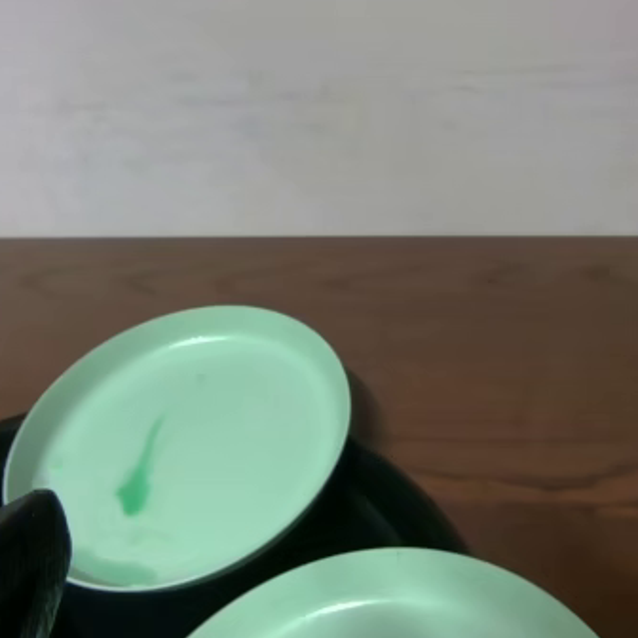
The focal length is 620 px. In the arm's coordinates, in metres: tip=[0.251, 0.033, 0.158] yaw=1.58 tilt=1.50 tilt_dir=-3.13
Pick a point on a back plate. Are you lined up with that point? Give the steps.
Back plate: pixel (181, 445)
Spot straight below the gripper: below the image
Gap right in the image ≈ -0.113 m
Gap up in the image ≈ 0.194 m
Image right, in the arm's axes = (cos(yaw), sin(yaw)) = (cos(1.58), sin(1.58)) = (-0.009, 1.000)
Image up, in the arm's axes = (-sin(yaw), cos(yaw)) = (-1.000, -0.009)
Move = gap right * image right + gap up * image up = -0.113 * (-0.009, 1.000) + 0.194 * (-1.000, -0.009) = (-0.193, -0.115) m
New position = tip + move = (0.251, 0.033) + (-0.193, -0.115) = (0.058, -0.082) m
Distance to move = sqrt((-0.193)^2 + (-0.115)^2) = 0.225 m
Lined up (within 0.02 m)? 0.225 >= 0.02, so no
